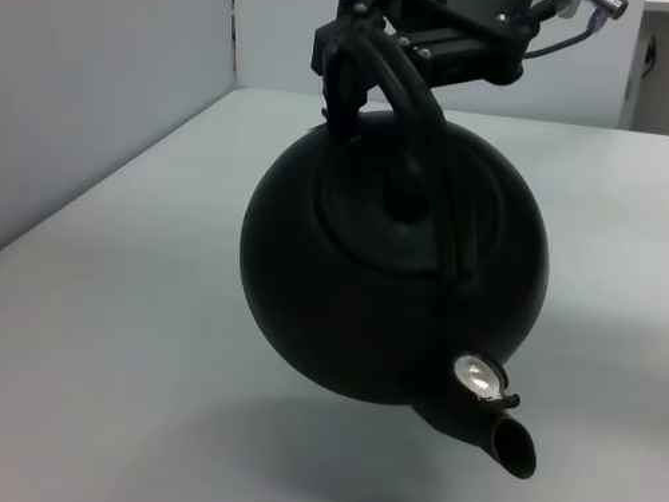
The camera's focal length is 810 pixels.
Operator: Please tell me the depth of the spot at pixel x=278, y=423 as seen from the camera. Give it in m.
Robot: The spot at pixel x=278, y=423 sits about 0.41m away.
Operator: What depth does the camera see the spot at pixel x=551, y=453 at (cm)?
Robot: The camera is 40cm from the spot at pixel x=551, y=453.
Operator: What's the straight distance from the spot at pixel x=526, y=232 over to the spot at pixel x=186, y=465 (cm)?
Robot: Estimated: 19cm.
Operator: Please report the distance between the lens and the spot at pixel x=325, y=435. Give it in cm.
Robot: The spot at pixel x=325, y=435 sits about 40cm away.
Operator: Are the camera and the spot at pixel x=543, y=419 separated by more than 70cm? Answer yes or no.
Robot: no
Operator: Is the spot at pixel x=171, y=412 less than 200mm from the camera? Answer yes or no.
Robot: no
